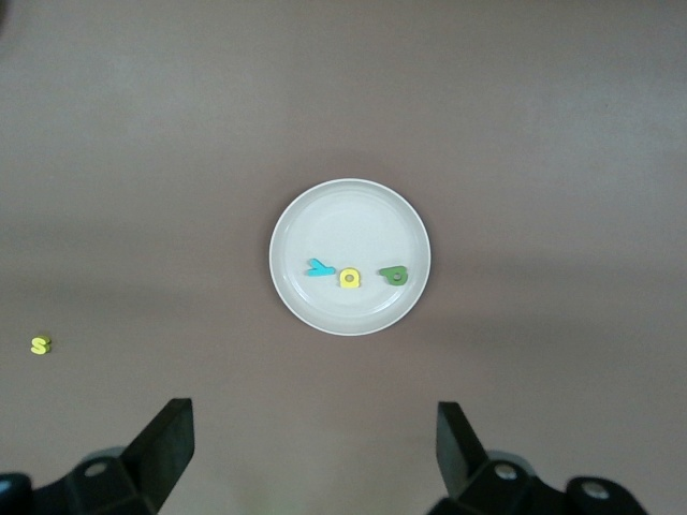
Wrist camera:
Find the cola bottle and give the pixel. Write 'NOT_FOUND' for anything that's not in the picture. NOT_FOUND
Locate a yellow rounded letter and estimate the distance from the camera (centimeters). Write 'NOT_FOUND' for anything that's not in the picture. 350,278, 53.5 cm
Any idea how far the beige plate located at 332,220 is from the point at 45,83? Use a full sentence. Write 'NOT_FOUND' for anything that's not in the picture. The segment joining the beige plate located at 332,220 and the point at 45,83 has a length of 38.0 cm.
